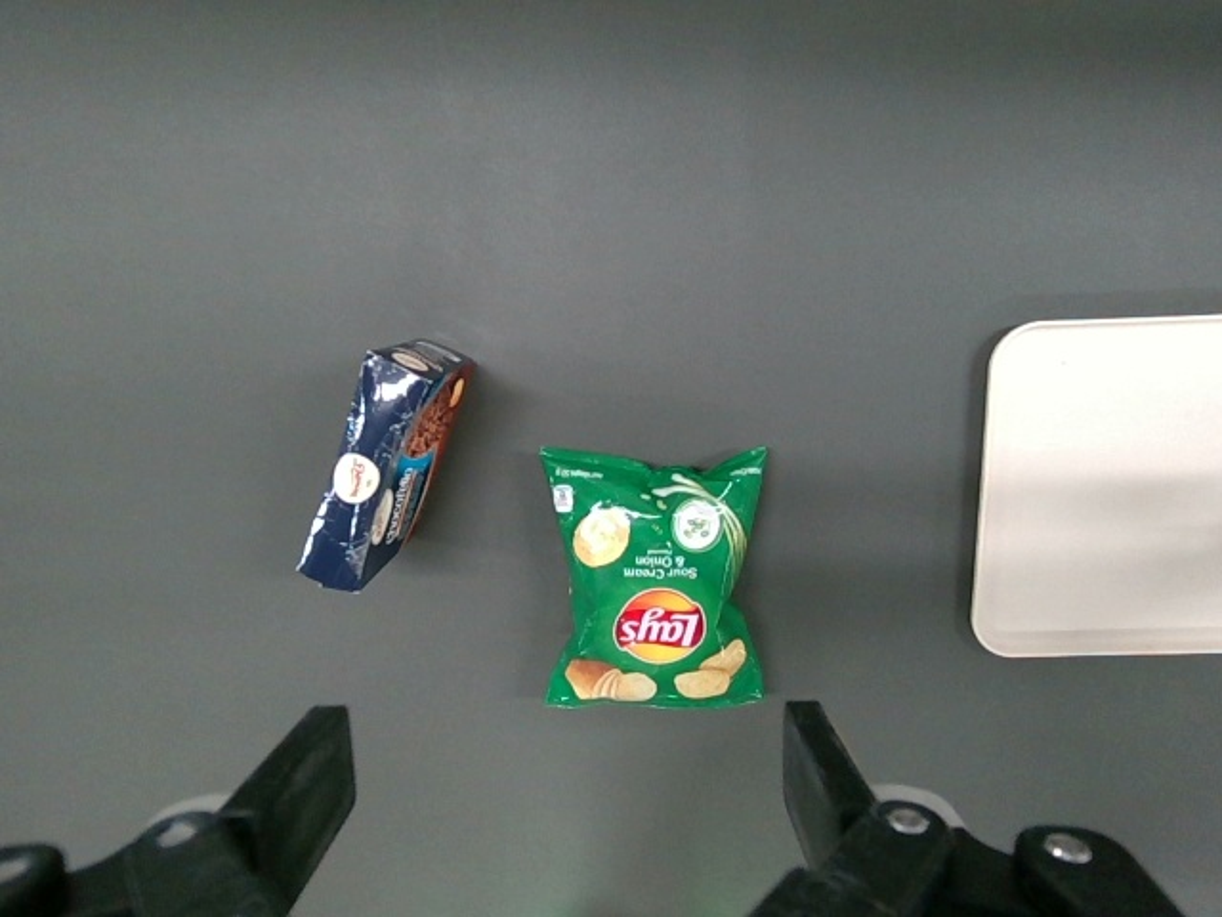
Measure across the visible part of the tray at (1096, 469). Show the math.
Physical size ≈ 26.1 cm
Edge pixels: (1096, 319), (1096, 654)
Size in pixels = 654 - 319 = 335 px
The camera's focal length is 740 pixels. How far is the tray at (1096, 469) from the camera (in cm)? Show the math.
Depth = focal length × physical size / size in pixels = 740 × 26.1 / 335 = 57.7 cm
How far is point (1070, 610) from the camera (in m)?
0.57
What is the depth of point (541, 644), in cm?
59.1
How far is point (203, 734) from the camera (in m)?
0.60
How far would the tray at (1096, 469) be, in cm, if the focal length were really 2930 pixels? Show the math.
Depth = focal length × physical size / size in pixels = 2930 × 26.1 / 335 = 228.3 cm
